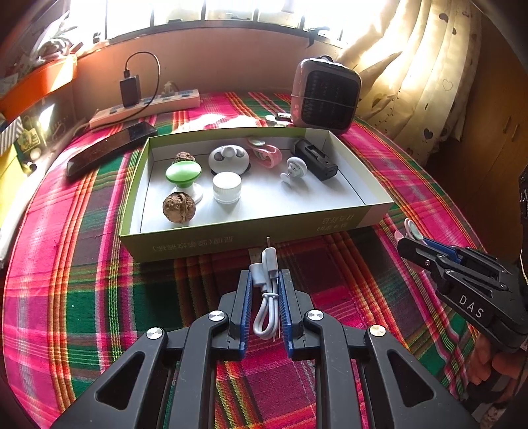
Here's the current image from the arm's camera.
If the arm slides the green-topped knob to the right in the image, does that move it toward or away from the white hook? toward
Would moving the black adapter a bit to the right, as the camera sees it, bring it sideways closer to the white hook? yes
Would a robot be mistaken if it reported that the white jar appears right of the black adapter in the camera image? no
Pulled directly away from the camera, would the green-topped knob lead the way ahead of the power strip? no
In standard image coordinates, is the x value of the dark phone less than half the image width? yes
